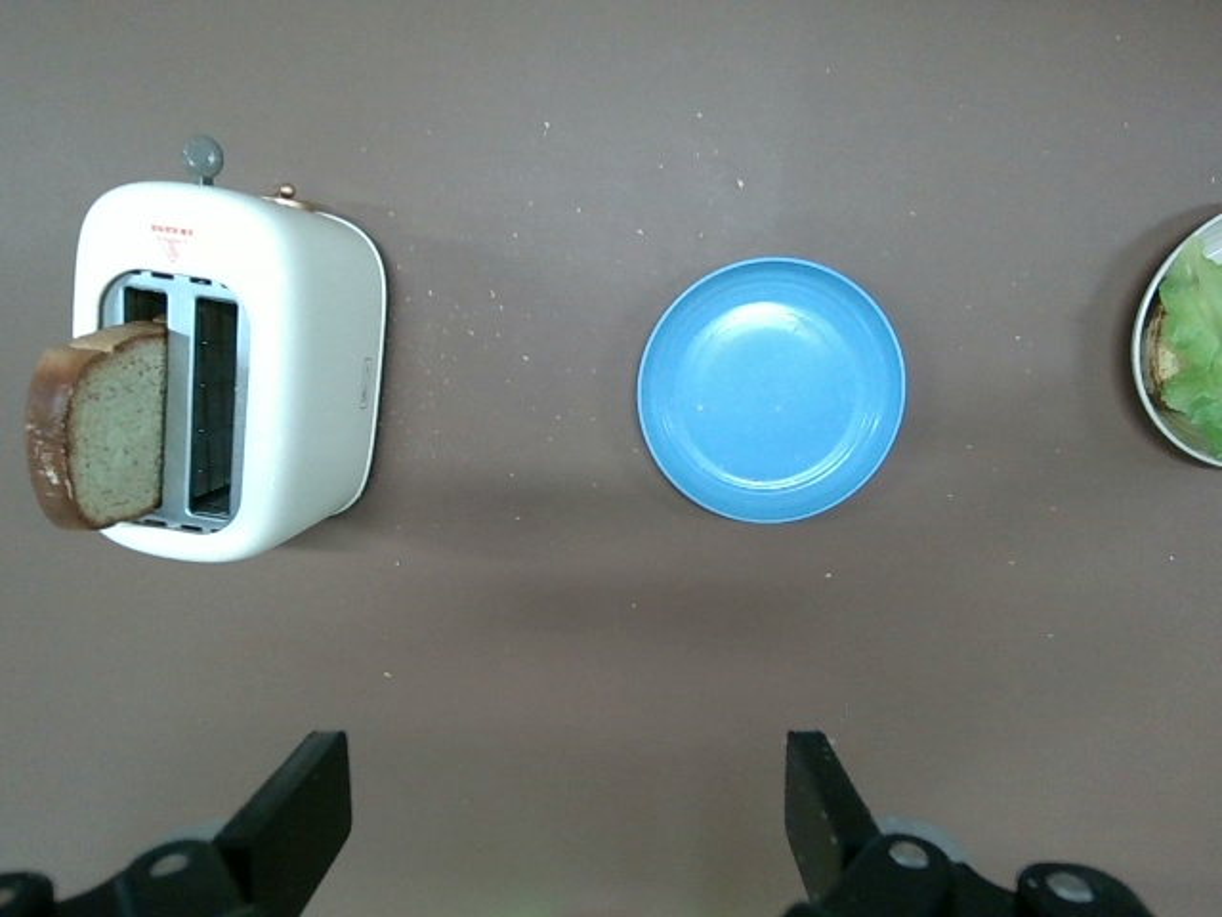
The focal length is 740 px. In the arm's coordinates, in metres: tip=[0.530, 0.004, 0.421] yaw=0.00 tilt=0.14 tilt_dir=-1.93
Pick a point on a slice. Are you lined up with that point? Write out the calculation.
Slice: pixel (96, 405)
Where the gripper would land: (631, 426)
Offset right in the image ≈ -0.266 m
Offset up in the image ≈ 0.050 m
Image right, in the arm's axes = (cos(yaw), sin(yaw)) = (cos(0.00), sin(0.00)) = (1.000, 0.000)
Image up, in the arm's axes = (-sin(yaw), cos(yaw)) = (0.000, 1.000)
Move = offset right × image right + offset up × image up = -0.266 × (1.000, 0.000) + 0.050 × (0.000, 1.000) = (-0.266, 0.050) m
Goal = tip + move = (0.530, 0.004) + (-0.266, 0.050) = (0.264, 0.054) m
Length of the move = √((-0.266)² + 0.050²) = 0.271 m
Lined up (within 0.02 m)? 0.271 ≥ 0.02, so no
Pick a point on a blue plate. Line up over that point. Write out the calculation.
Blue plate: pixel (770, 386)
Where the gripper would land: (631, 426)
Offset right in the image ≈ 0.107 m
Offset up in the image ≈ 0.031 m
Image right, in the arm's axes = (cos(yaw), sin(yaw)) = (cos(0.00), sin(0.00)) = (1.000, 0.000)
Image up, in the arm's axes = (-sin(yaw), cos(yaw)) = (0.000, 1.000)
Move = offset right × image right + offset up × image up = 0.107 × (1.000, 0.000) + 0.031 × (0.000, 1.000) = (0.107, 0.031) m
Goal = tip + move = (0.530, 0.004) + (0.107, 0.031) = (0.637, 0.035) m
Length of the move = √(0.107² + 0.031²) = 0.111 m
Lined up already (within 0.02 m)? 0.111 ≥ 0.02, so no
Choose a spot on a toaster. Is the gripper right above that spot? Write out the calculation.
Toaster: pixel (264, 287)
Where the gripper would land: (631, 426)
Offset right in the image ≈ -0.200 m
Offset up in the image ≈ 0.108 m
Image right, in the arm's axes = (cos(yaw), sin(yaw)) = (cos(0.00), sin(0.00)) = (1.000, 0.000)
Image up, in the arm's axes = (-sin(yaw), cos(yaw)) = (0.000, 1.000)
Move = offset right × image right + offset up × image up = -0.200 × (1.000, 0.000) + 0.108 × (0.000, 1.000) = (-0.200, 0.108) m
Goal = tip + move = (0.530, 0.004) + (-0.200, 0.108) = (0.330, 0.112) m
Length of the move = √((-0.200)² + 0.108²) = 0.227 m
Lined up (within 0.02 m)? 0.227 ≥ 0.02, so no
